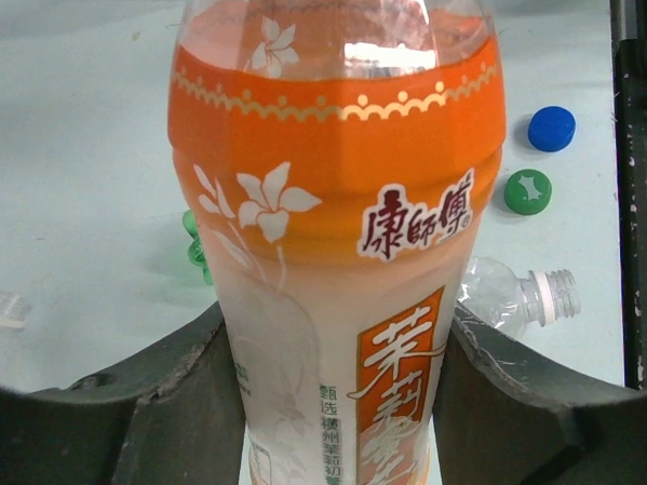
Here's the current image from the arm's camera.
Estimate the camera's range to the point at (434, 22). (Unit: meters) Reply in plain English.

From the lens, the point at (434, 22) is about 0.07 meters away.

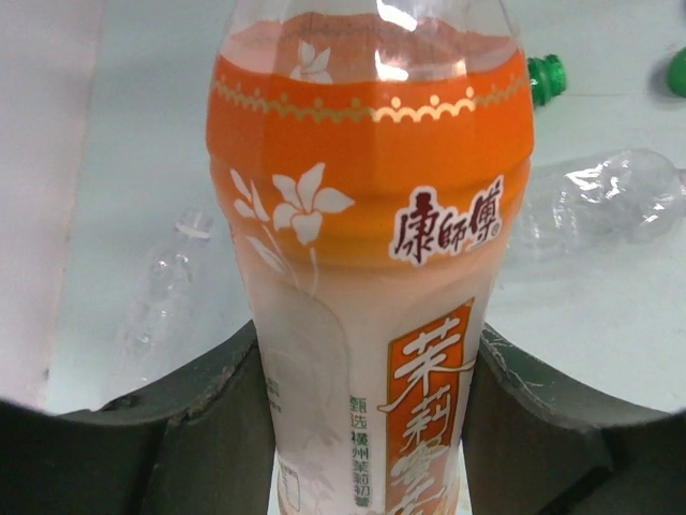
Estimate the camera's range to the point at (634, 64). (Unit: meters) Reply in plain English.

From the lens, the point at (634, 64) is about 0.28 meters away.

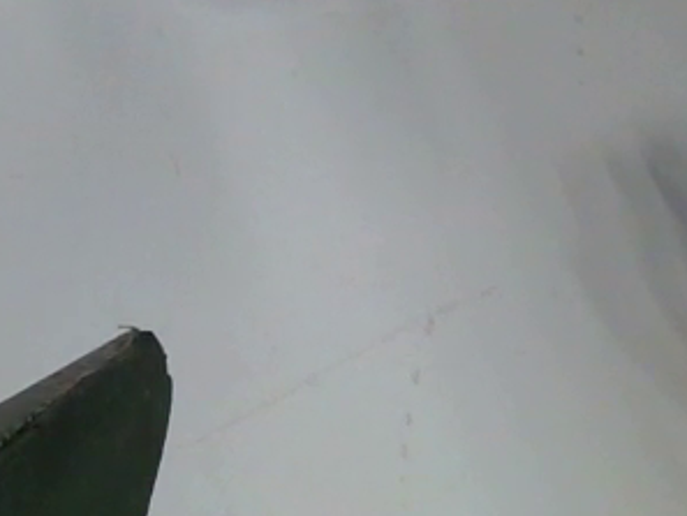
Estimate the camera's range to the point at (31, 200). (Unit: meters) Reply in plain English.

From the lens, the point at (31, 200) is about 0.43 meters away.

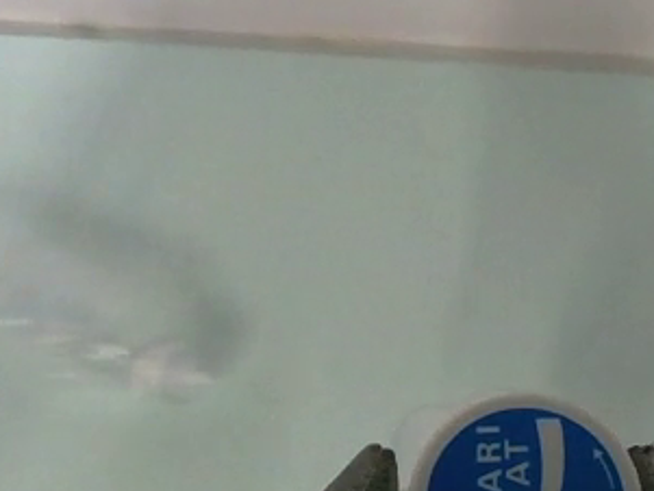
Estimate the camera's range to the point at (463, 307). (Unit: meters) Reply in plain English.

From the lens, the point at (463, 307) is about 0.51 meters away.

